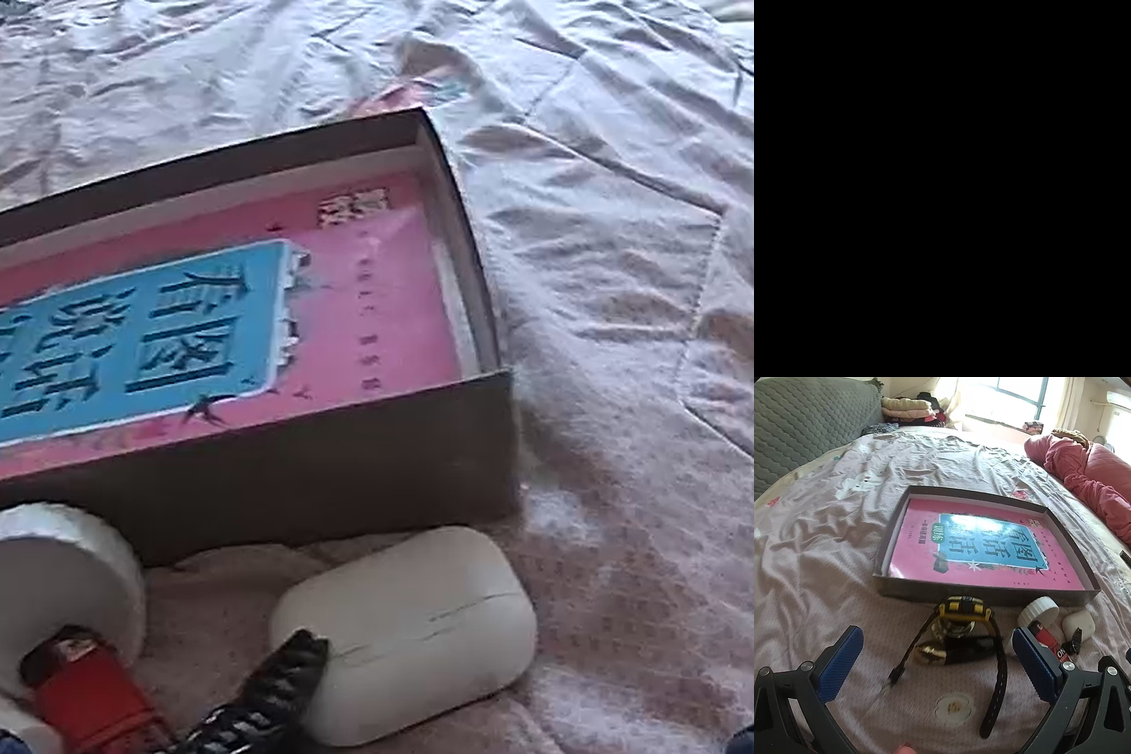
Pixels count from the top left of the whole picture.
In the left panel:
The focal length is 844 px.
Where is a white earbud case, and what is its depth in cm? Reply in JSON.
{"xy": [407, 653], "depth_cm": 17.7}
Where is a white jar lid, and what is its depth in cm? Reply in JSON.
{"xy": [45, 590], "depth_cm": 19.0}
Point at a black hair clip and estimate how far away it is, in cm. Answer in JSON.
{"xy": [255, 711], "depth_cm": 16.9}
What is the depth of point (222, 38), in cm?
64.4
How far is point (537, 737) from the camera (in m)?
0.164
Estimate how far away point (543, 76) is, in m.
0.472
